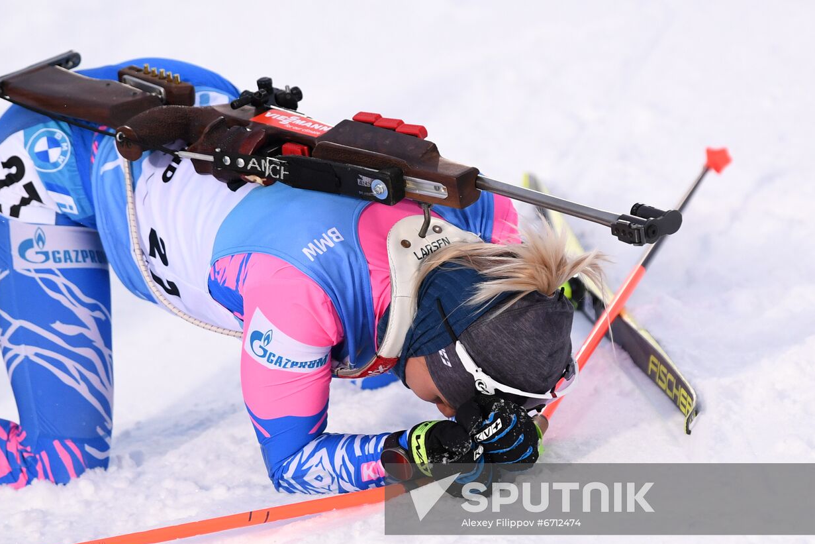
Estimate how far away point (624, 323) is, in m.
10.908
